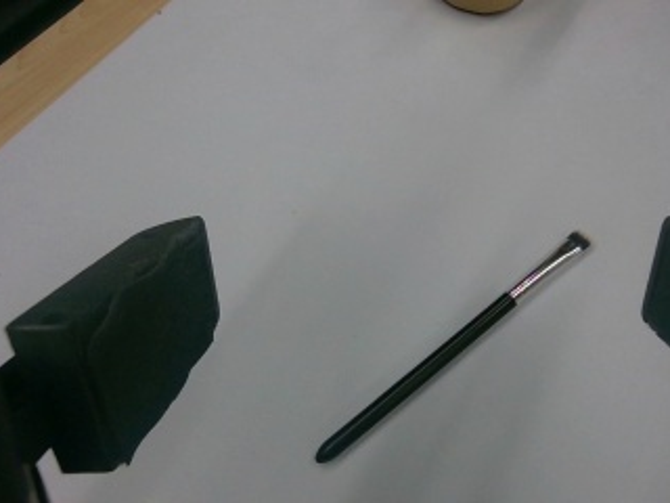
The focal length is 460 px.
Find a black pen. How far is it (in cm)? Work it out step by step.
Pixel: (574, 246)
Endpoints: (318, 460), (584, 237)
Size in the image = √((584 - 318)² + (460 - 237)²) = 347 px
Actual size ≈ 15.0 cm
Distance from the camera = focal length × actual size / size in the image = 460 × 15.0 / 347 = 19.9 cm
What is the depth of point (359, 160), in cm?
24.3
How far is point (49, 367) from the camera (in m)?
0.056
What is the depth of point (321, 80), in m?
0.271
